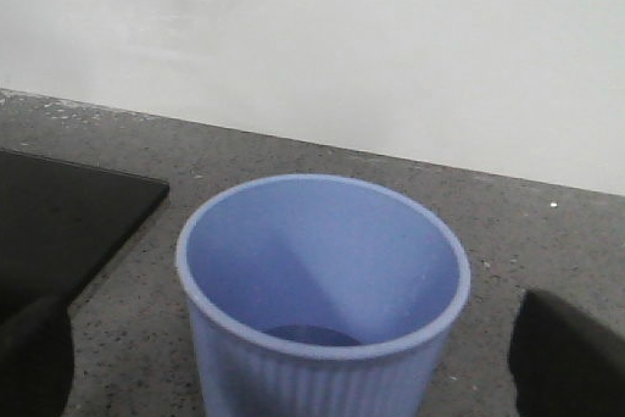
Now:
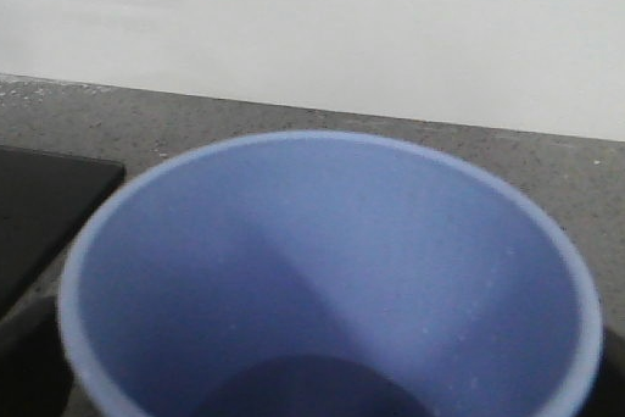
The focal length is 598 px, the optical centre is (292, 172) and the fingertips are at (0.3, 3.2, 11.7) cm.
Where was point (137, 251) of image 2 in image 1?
[207, 247]
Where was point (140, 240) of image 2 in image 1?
[209, 241]
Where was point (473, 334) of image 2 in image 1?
[413, 311]
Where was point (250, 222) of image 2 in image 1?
[277, 231]
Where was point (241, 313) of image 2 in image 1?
[263, 293]
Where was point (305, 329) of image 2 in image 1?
[303, 307]
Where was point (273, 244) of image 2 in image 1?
[290, 247]
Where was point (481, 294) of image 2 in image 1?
[418, 283]
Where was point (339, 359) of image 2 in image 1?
[324, 328]
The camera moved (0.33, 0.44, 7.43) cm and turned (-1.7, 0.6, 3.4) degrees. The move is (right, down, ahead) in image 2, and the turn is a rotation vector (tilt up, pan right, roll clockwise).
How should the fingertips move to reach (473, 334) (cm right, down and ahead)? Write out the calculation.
In image 1: (413, 311)
Lens distortion: small
Corrected for the turn = (413, 311) rotated by (1.7, -0.6, -3.4) degrees = (413, 285)
Disparity in x = 413 - 473 = -60 px
Pixels from centre = 413 - 292 = 121 px
Depth = (focal length · move right - pixels from centre · move ahead) / disparity = (598 · 0.33 - 121 · 7.43) / (-60) = (197.34 - 899.03) / (-60) = -701.69 / (-60) = 11.7 cm
Right of the camera = (x - centre x) · depth / focal length = (473 - 292) · 11.7 / 598 = 3.5 cm
Down from the camera = (y - centre y) · depth / focal length = (334 - 172) · 11.7 / 598 = 3.2 cm
Offset = (right, down, depth) - fingertips = (3.5, 3.2, 11.7) - (0.3, 3.2, 11.7) = (3.2, 0.0, 0.0) cm
If I closed now, would that point be between the fingertips? maybe
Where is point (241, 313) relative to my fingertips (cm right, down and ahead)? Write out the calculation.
In image 1: (263, 293)
Lens distortion: small
Corrected for the turn = (263, 293) rotated by (1.7, -0.6, -3.4) degrees = (264, 276)
Disparity in y = 276 - 313 = -37 px
Pixels from centre = 276 - 172 = 104 px
Depth = (focal length · move down - pixels from centre · move ahead) / disparity = (598 · 0.44 - 104 · 7.43) / (-37) = (263.12 - 772.72) / (-37) = -509.6 / (-37) = 13.8 cm
Right of the camera = (x - centre x) · depth / focal length = (241 - 292) · 13.8 / 598 = -1.2 cm
Down from the camera = (y - centre y) · depth / focal length = (313 - 172) · 13.8 / 598 = 3.3 cm
Offset = (right, down, depth) - fingertips = (-1.2, 3.3, 13.8) - (0.3, 3.2, 11.7) = (-1.5, 0.1, 2.1) cm
If I closed now, would that point be between the fingertips? no
